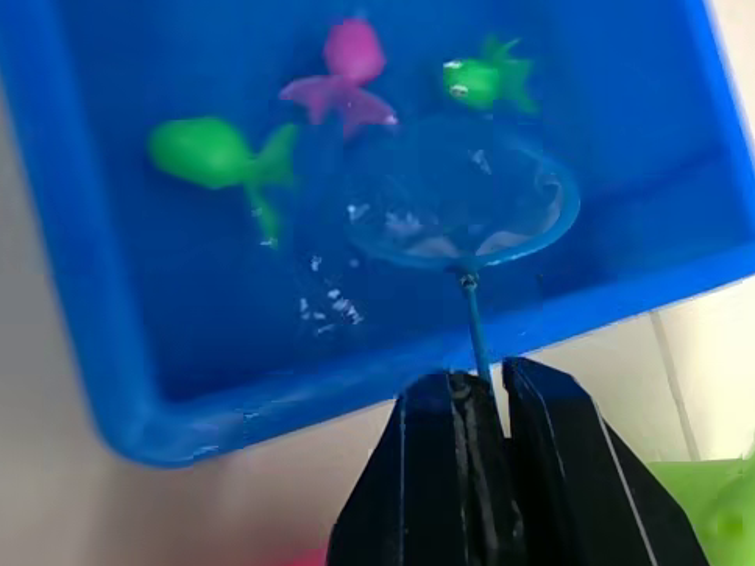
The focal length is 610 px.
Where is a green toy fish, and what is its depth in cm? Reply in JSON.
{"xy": [205, 153], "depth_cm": 16.6}
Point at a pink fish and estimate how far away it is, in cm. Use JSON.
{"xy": [354, 56], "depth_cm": 20.1}
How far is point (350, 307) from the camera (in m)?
0.20
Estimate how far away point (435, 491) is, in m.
0.06
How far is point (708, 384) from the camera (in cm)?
31.3
